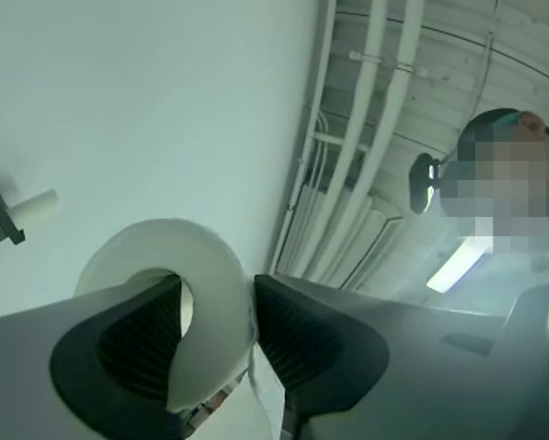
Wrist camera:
Is point (334, 45) less than 90 inches out from the lens? (Y/N)
Answer: Y
Can you tell how far point (124, 115) is from the camera, in inches?
Answer: 14.9 inches
From the camera, how far is point (356, 115), in inches?
Answer: 48.2 inches
